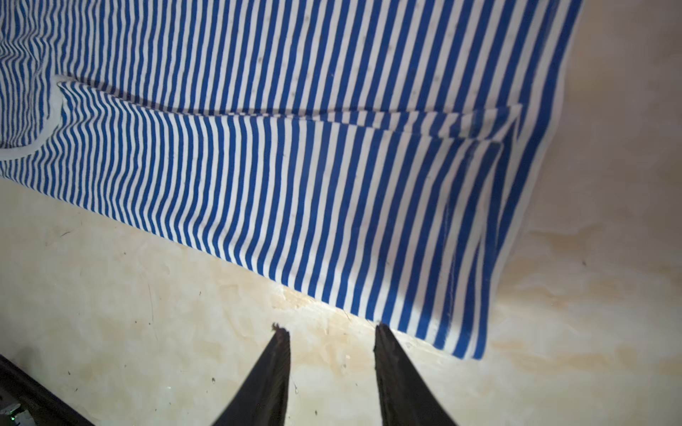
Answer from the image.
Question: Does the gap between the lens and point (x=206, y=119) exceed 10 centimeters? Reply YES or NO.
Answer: YES

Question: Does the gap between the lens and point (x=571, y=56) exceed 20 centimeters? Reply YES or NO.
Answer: NO

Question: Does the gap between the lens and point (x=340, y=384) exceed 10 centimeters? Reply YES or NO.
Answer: YES

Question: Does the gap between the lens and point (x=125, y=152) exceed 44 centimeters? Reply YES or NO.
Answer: NO

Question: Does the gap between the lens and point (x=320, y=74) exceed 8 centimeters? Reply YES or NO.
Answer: YES

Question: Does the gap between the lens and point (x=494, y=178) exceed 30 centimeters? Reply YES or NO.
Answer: NO

